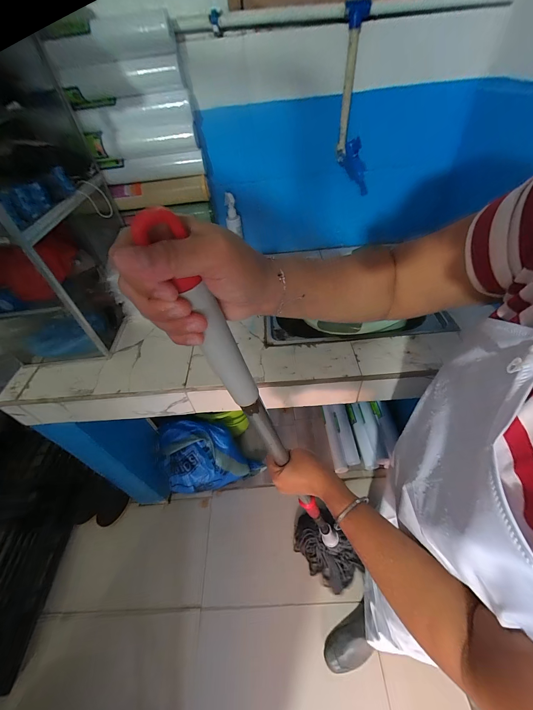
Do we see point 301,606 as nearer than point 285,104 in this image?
No

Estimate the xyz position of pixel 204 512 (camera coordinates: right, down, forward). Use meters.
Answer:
(-0.273, 0.695, 1.207)

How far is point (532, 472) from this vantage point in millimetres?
175

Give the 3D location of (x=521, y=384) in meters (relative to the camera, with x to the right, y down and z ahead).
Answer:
(0.171, 0.020, 0.184)

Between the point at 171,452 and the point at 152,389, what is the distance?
50.3 centimetres

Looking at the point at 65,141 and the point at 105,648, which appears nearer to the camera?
the point at 65,141

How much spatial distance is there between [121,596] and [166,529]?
0.797ft

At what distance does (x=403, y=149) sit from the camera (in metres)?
0.81

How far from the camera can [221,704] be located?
0.88 m

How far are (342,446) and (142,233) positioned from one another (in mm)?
1332

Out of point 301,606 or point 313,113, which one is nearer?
point 313,113

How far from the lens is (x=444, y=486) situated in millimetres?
236

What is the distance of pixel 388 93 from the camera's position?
0.73 m

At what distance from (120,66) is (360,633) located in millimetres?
1671

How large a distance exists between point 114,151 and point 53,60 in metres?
0.18

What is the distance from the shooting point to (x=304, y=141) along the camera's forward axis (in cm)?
77.4

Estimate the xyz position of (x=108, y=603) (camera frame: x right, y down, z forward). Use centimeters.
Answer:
(-58.4, 92.0, 101.5)

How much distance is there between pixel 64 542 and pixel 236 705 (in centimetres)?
87.4

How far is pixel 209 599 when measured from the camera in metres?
1.01

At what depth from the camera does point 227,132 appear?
725mm

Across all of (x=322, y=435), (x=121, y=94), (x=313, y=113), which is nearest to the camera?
(x=121, y=94)

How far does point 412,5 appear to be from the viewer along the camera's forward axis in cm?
62.7

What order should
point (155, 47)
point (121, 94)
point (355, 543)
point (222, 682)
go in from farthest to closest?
point (222, 682), point (121, 94), point (155, 47), point (355, 543)
